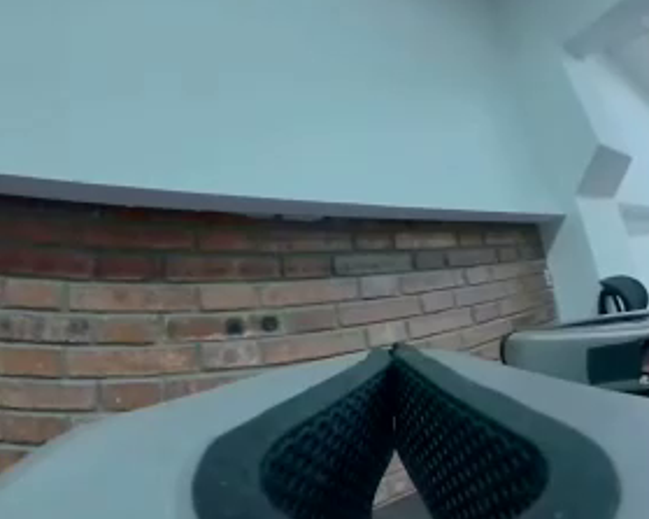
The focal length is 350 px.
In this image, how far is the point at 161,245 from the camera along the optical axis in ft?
2.218

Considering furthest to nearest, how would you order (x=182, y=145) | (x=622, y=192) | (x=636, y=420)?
(x=622, y=192) > (x=182, y=145) > (x=636, y=420)

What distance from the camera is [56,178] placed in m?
0.499

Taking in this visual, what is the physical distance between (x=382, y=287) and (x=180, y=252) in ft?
1.537

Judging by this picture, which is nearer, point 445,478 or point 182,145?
point 445,478

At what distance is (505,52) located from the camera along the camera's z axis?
122.7 centimetres

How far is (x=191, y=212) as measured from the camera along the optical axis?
2.331ft

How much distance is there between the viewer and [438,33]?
1030 mm

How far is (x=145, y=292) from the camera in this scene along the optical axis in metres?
0.650

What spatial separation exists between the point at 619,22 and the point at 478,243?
3.895ft

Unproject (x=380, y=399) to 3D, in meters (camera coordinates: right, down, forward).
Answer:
(0.016, 0.043, 0.106)

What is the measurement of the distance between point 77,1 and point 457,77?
109.1cm

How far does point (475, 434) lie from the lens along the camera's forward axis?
0.250ft

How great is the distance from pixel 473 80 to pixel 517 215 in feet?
1.668

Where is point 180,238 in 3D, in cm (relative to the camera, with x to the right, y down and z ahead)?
(-28.7, -3.4, 69.4)

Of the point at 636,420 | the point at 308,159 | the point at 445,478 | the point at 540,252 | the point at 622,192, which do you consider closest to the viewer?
the point at 636,420

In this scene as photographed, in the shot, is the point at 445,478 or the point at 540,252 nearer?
the point at 445,478

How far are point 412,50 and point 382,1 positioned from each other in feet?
0.698

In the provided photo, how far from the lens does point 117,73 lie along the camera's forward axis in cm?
56.4

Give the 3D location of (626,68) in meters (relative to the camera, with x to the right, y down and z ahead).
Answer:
(3.029, -1.782, 2.383)

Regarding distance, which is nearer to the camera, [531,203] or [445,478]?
[445,478]

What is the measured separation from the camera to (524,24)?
121.2cm

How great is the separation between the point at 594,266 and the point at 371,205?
889mm
